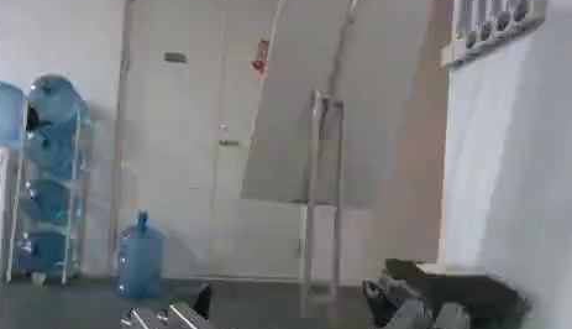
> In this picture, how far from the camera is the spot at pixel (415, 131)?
346.2 cm.
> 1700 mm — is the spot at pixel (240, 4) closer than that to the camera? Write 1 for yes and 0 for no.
0
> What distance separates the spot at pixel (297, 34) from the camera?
133.9 cm.
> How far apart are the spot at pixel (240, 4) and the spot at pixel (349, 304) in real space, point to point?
256.0 cm.
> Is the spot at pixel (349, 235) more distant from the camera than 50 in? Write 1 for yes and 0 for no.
1
